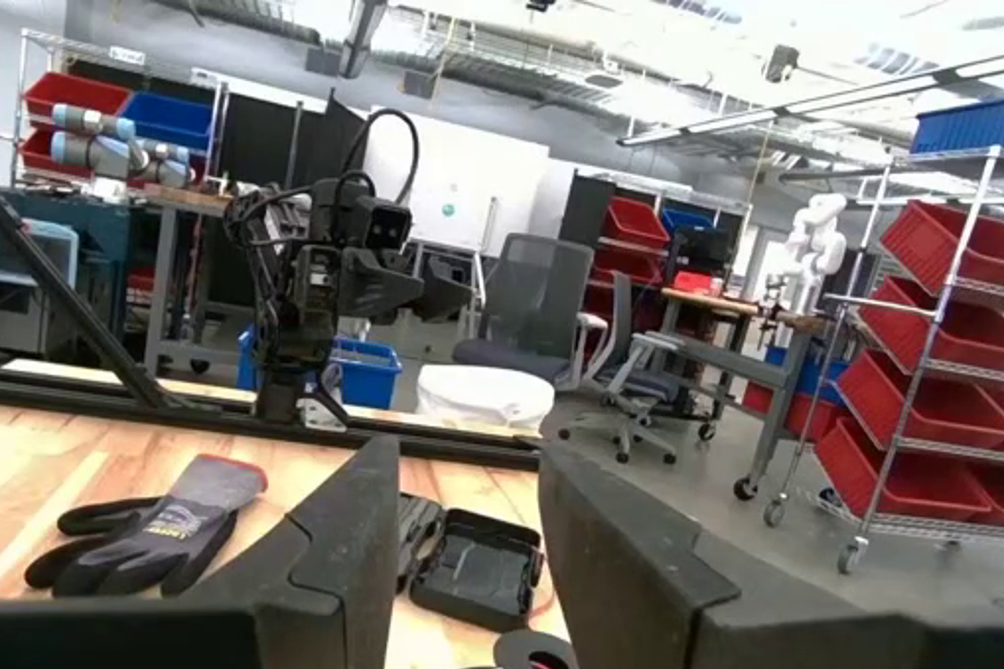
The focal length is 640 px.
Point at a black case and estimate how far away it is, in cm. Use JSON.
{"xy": [474, 583], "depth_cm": 51.6}
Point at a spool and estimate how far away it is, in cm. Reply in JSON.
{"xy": [535, 654], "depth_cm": 39.4}
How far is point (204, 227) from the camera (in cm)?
303.0
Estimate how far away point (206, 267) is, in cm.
320.4
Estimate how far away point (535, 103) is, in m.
5.29
